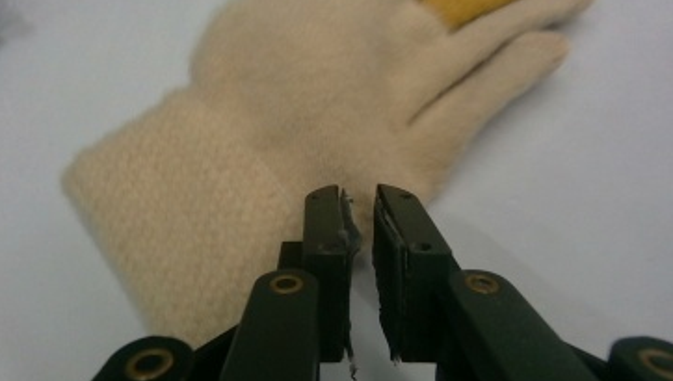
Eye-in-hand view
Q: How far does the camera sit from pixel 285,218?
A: 111 mm
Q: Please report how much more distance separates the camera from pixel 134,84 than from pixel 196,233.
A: 55 mm
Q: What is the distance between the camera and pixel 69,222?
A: 133 mm
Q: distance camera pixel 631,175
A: 127 mm
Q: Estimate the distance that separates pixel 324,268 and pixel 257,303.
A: 15 mm
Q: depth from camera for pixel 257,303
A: 64 mm
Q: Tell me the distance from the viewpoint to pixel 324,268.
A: 74 mm
